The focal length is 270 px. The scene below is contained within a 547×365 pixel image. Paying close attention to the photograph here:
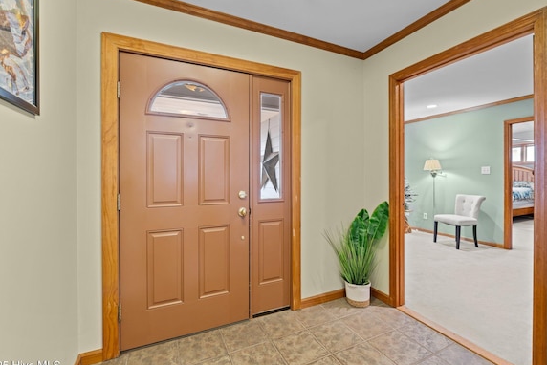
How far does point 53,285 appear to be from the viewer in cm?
135

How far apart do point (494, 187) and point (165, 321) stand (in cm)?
535

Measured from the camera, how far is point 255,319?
2268mm

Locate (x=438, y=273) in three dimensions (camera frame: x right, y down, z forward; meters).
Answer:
(2.04, 1.13, 3.32)

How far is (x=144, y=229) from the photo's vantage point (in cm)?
193

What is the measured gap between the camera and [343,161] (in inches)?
104

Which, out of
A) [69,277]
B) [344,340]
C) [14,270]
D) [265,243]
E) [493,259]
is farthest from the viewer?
[493,259]

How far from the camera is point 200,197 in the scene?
2082 mm

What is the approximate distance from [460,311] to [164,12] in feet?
11.2

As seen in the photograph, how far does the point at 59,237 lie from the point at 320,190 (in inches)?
75.4

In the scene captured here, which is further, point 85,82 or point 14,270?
point 85,82

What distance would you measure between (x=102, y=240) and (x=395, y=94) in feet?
8.52

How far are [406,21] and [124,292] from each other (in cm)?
296

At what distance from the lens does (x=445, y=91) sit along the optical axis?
395 cm

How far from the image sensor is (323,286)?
2575mm

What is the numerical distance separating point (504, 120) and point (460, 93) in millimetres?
1088

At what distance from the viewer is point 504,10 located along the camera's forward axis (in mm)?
1653

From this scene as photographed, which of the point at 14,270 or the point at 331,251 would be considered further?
the point at 331,251

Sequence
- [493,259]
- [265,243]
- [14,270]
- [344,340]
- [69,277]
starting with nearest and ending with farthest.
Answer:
1. [14,270]
2. [69,277]
3. [344,340]
4. [265,243]
5. [493,259]

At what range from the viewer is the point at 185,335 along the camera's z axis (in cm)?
205

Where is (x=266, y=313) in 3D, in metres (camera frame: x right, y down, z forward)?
(-0.06, 1.13, 2.34)

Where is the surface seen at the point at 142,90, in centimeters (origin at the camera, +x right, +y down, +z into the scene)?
(-91, -64, 190)
